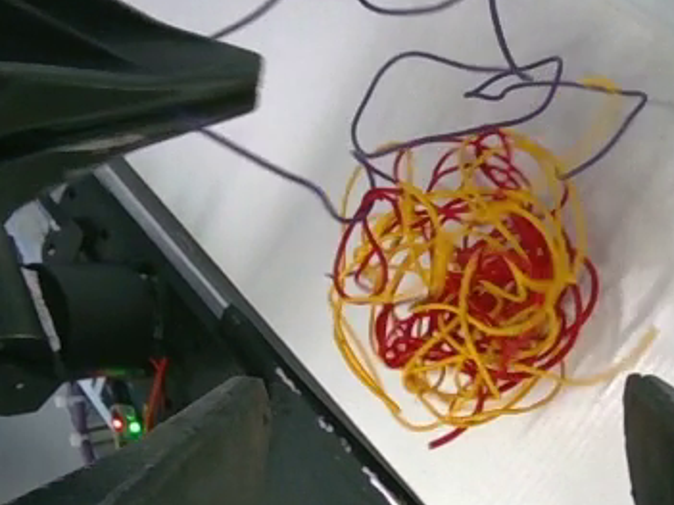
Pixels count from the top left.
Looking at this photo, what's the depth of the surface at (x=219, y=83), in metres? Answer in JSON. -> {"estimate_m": 0.225}
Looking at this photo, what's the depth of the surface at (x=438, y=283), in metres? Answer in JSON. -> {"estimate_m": 0.308}
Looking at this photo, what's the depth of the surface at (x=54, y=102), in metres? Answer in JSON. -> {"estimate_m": 0.195}
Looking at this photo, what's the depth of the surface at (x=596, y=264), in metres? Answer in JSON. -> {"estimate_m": 0.303}
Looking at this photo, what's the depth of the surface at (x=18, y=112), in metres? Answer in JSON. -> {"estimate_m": 0.189}
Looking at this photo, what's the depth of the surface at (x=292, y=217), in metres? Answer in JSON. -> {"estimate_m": 0.411}
